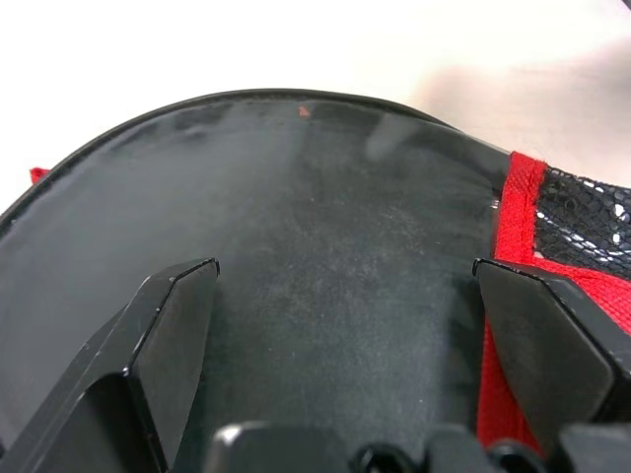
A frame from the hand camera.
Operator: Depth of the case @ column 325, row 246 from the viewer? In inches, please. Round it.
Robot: Approximately 5in
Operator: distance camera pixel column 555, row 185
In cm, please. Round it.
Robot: Approximately 12cm
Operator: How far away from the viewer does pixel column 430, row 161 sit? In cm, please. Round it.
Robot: Approximately 13cm
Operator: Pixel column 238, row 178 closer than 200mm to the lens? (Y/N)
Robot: Y
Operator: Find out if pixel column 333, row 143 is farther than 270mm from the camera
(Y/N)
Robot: N
